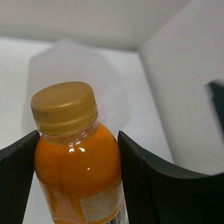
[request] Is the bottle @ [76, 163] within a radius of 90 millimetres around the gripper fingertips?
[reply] yep
